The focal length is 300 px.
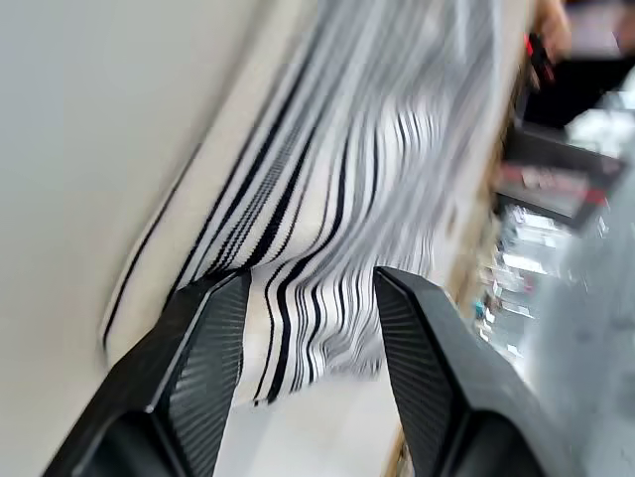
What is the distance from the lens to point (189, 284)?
7.6 cm

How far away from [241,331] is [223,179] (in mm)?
42

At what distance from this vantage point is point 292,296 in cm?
11.3

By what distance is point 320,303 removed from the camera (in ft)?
0.414

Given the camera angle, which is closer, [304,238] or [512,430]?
[512,430]

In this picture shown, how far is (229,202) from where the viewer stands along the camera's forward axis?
0.081 m

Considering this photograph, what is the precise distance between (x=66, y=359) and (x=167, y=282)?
3.1cm

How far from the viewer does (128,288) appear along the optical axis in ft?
0.249

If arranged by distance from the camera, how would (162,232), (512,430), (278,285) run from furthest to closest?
1. (278,285)
2. (162,232)
3. (512,430)

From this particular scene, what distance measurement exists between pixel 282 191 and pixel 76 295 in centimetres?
5.8

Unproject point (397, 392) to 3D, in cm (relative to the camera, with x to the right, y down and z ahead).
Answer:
(2.2, 3.6, 8.0)

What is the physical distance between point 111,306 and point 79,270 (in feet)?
0.036

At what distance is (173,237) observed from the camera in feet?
0.254

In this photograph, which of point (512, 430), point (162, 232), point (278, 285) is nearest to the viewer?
point (512, 430)

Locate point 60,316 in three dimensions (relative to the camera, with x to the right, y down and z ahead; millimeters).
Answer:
(-61, 14, 72)

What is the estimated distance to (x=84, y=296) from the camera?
0.074 m

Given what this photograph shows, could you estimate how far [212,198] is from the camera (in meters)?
0.079

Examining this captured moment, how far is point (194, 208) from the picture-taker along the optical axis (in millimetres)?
78

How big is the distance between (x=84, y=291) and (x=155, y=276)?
16mm

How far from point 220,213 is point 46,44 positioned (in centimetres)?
4.7

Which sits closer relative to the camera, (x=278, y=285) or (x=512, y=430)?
(x=512, y=430)

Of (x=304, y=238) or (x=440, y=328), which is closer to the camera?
(x=440, y=328)

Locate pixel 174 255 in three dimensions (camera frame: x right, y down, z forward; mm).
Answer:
(-37, 0, 79)
